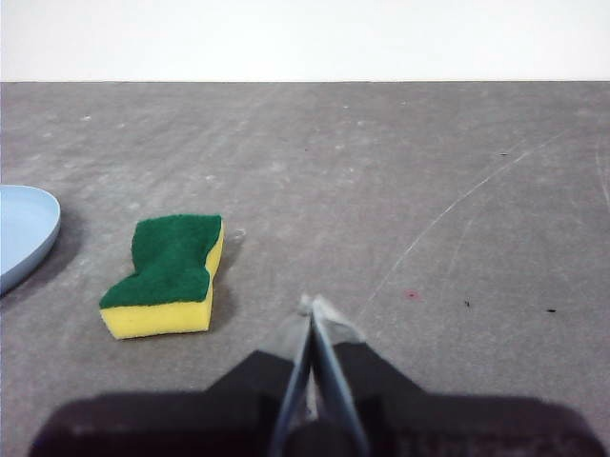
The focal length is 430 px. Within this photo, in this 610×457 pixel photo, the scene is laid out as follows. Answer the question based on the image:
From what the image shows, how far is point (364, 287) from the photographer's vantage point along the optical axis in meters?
0.32

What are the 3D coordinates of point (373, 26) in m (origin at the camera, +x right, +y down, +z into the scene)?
(0.098, -0.328, 0.702)

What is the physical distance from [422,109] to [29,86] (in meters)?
0.78

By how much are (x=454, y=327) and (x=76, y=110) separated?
0.69m

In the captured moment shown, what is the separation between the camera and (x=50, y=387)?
26.0 cm

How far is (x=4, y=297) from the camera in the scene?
331 mm

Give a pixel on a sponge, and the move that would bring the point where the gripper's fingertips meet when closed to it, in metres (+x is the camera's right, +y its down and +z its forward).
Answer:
(171, 274), offset (-0.094, 0.006, 0.154)

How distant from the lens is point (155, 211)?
0.43 metres

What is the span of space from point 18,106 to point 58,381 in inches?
26.75

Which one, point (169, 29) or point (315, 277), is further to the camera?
point (169, 29)

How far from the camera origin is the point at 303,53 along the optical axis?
75.1 centimetres

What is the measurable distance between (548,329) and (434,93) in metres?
0.49

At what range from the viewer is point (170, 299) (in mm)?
269

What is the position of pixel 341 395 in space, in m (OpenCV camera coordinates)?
(0.006, 0.032, 0.083)

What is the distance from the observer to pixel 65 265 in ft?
1.19

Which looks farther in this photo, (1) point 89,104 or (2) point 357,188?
(1) point 89,104

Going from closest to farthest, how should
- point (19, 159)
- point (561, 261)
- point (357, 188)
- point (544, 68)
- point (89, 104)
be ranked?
point (561, 261) → point (357, 188) → point (19, 159) → point (544, 68) → point (89, 104)

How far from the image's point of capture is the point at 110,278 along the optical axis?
34.4 cm
